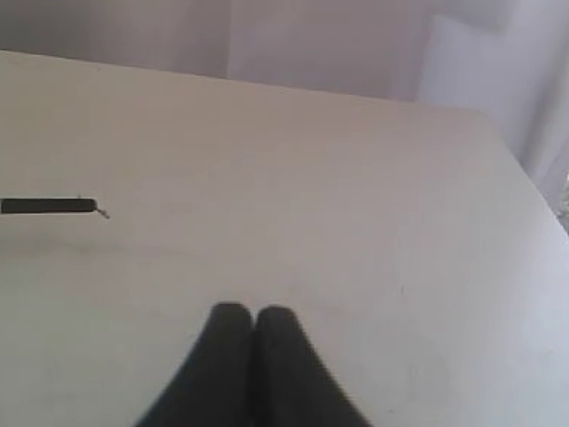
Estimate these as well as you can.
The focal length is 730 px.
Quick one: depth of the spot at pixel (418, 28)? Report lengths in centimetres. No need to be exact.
72 cm, roughly.
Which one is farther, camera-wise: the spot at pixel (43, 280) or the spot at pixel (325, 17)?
The spot at pixel (325, 17) is further away.
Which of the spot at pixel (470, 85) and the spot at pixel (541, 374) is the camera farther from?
The spot at pixel (470, 85) is more distant.
